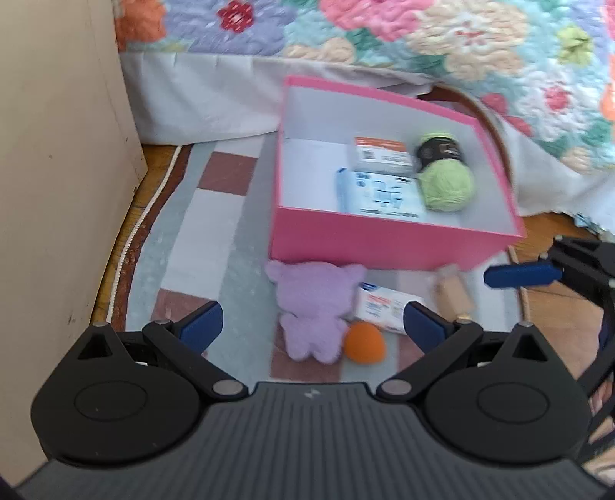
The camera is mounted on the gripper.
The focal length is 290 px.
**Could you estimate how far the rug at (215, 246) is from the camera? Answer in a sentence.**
The photo places the rug at (215, 246) at a depth of 30.7 centimeters.

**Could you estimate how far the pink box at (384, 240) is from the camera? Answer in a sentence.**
The photo places the pink box at (384, 240) at a depth of 26.4 centimeters.

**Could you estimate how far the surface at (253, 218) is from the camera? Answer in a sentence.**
The photo places the surface at (253, 218) at a depth of 33.4 centimeters.

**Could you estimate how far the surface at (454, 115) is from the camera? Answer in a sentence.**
The photo places the surface at (454, 115) at a depth of 35.2 centimeters.

